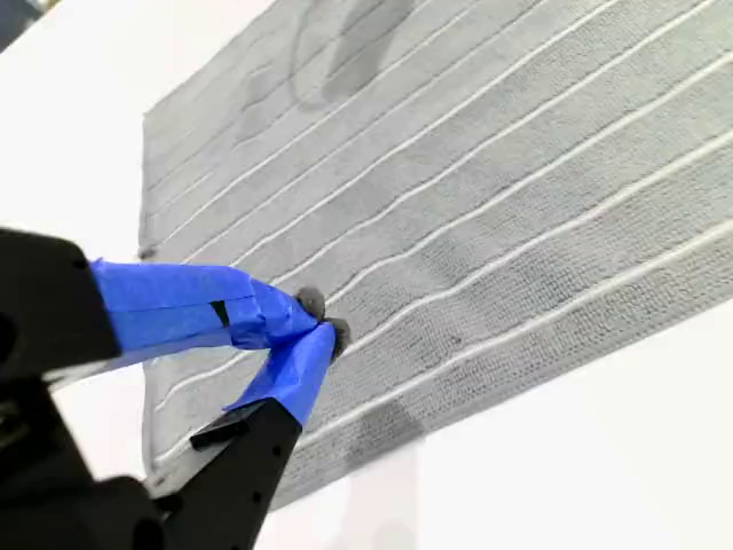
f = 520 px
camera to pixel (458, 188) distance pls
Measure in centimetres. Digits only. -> 18.9
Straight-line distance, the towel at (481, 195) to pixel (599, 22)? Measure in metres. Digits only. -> 0.072
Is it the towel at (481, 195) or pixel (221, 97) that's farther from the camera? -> pixel (221, 97)
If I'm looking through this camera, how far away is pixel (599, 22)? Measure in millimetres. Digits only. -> 180
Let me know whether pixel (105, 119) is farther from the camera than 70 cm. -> No
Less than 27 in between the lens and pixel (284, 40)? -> Yes
